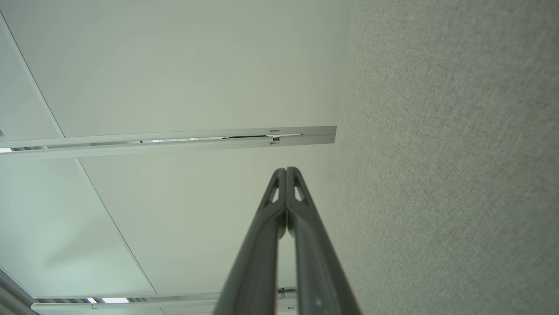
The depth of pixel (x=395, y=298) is 23.0 cm.
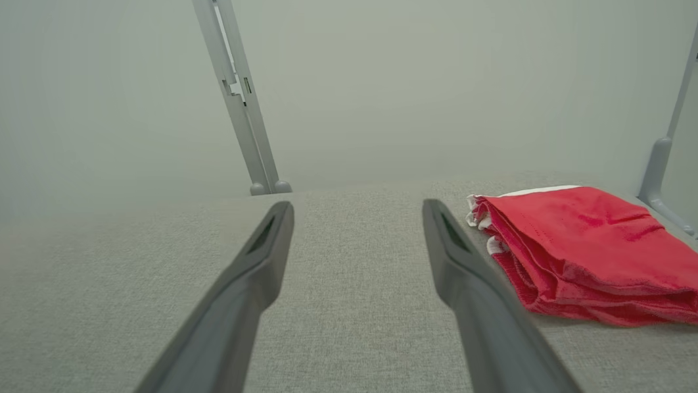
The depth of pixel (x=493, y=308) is 7.2 cm.
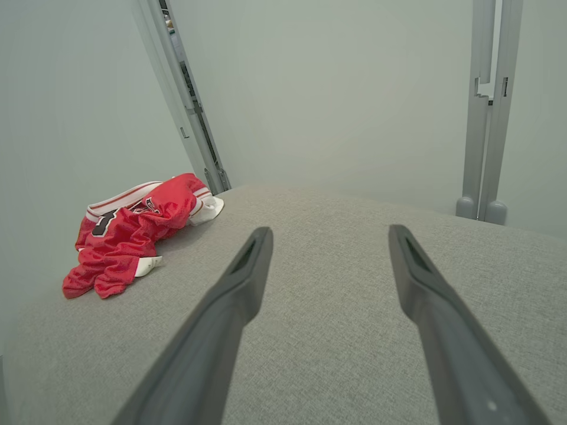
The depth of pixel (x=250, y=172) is 123.4 cm.
